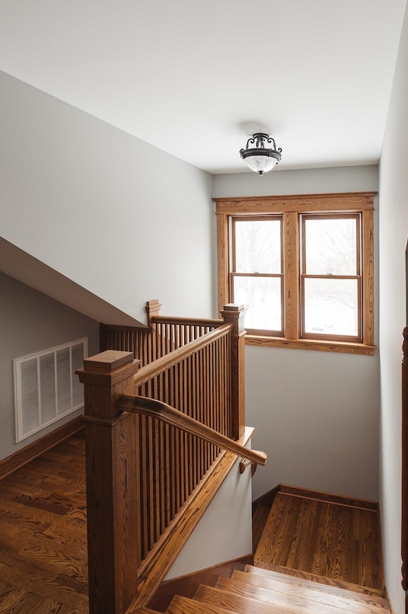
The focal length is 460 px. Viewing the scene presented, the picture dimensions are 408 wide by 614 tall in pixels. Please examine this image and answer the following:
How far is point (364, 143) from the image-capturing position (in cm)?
381

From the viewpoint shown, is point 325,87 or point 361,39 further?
point 325,87

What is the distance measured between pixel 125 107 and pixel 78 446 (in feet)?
7.99

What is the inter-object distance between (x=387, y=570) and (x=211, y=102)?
3.23 meters

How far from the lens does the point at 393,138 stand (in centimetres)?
252

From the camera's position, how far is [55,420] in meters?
3.51

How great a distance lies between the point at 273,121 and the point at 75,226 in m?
1.53

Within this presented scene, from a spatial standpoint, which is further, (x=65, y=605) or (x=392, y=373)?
(x=392, y=373)

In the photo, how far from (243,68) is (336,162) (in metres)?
2.56

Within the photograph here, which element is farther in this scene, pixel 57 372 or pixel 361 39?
pixel 57 372

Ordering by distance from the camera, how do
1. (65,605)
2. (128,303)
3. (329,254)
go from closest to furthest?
(65,605) → (128,303) → (329,254)

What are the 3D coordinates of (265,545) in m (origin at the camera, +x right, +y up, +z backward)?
(0.56, -2.19, -4.33)

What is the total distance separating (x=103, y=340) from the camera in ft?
12.9

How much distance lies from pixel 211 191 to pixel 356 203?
1579 millimetres

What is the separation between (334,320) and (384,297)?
59.3 inches

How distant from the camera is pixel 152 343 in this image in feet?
12.2

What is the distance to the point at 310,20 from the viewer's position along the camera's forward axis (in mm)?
1838

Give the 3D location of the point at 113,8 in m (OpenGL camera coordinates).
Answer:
(-0.35, 1.13, -1.71)

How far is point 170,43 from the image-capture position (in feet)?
6.58

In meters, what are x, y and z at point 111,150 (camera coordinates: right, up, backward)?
(-0.65, 1.09, -3.17)

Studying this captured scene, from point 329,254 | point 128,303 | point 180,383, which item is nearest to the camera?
point 180,383

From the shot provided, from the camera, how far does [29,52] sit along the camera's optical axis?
201cm

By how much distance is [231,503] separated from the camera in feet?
10.1
